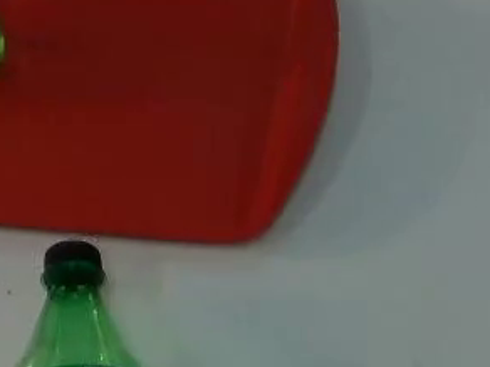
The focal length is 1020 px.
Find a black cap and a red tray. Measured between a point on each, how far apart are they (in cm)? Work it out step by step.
Black cap: at (72, 262), depth ≈ 51.5 cm
Red tray: at (155, 106), depth ≈ 62.5 cm
Difference in the image plane ≈ 10.5 cm
Depth difference = 62.5 − 51.5 = 11.0 cm
Distance = √(difference in the image plane² + depth difference²) = √(10.5² + 11.0²) = 15.2 cm
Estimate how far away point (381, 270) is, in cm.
56.1
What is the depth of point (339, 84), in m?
0.637
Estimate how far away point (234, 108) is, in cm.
62.3
